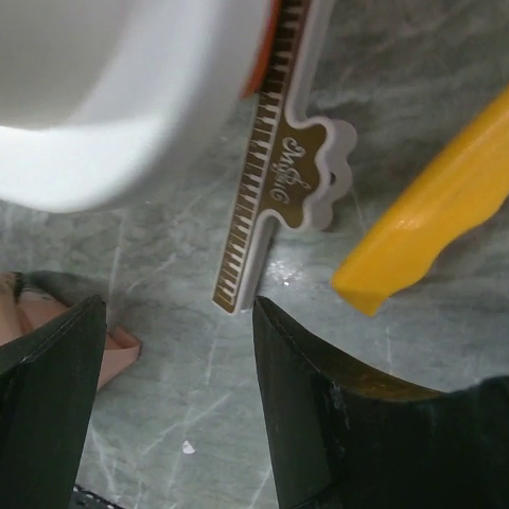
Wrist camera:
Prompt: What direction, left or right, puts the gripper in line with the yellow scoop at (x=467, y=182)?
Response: right

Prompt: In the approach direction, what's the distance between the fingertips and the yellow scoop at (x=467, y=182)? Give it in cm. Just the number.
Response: 1.1

